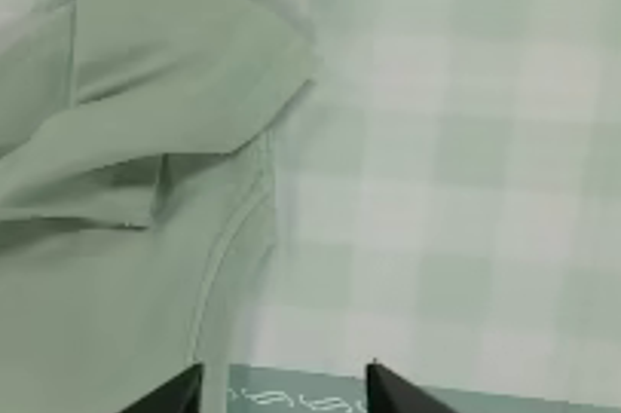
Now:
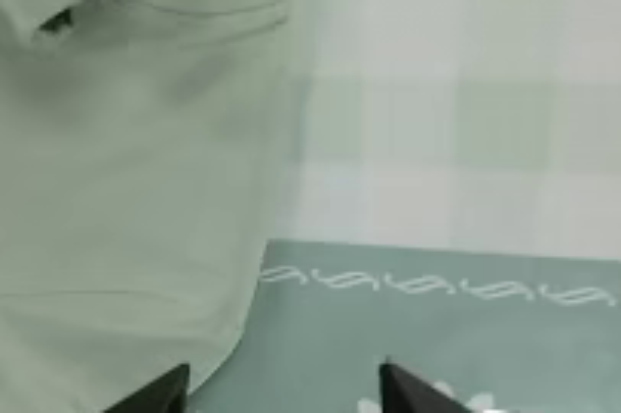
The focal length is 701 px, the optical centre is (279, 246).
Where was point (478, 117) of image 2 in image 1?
[430, 282]
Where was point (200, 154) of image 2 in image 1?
[217, 296]
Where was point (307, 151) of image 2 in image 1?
[301, 299]
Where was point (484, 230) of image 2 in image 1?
[434, 369]
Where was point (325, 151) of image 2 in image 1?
[315, 300]
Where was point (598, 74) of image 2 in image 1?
[514, 258]
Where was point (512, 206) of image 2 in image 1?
[454, 351]
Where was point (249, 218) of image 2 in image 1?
[250, 349]
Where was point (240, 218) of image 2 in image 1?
[243, 349]
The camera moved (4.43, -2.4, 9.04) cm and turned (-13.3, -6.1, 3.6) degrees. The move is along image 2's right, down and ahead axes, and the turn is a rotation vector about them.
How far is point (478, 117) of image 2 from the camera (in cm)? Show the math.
Same point in image 1: (430, 282)
Lens distortion: small
Corrected for the turn = (430, 282) rotated by (13.3, 6.1, -3.6) degrees = (511, 104)
Parallax in x = 511 − 478 = 33 px
Pixels from centre = 511 − 279 = 232 px
Depth = (focal length × move right − pixels from centre × move ahead) ÷ parallax = (701 × 4.43 − 232 × 9.04) ÷ 33 = (3105.43 − 2097.28) ÷ 33 = 1008.15 ÷ 33 = 30.6 cm
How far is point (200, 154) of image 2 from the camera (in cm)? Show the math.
Same point in image 1: (217, 296)
Lens distortion: small
Corrected for the turn = (217, 296) rotated by (13.3, 6.1, -3.6) degrees = (290, 134)
Parallax in x = 290 − 200 = 90 px
Pixels from centre = 290 − 279 = 11 px
Depth = (focal length × move right − pixels from centre × move ahead) ÷ parallax = (701 × 4.43 − 11 × 9.04) ÷ 90 = (3105.43 − 99.44) ÷ 90 = 3005.99 ÷ 90 = 33.4 cm
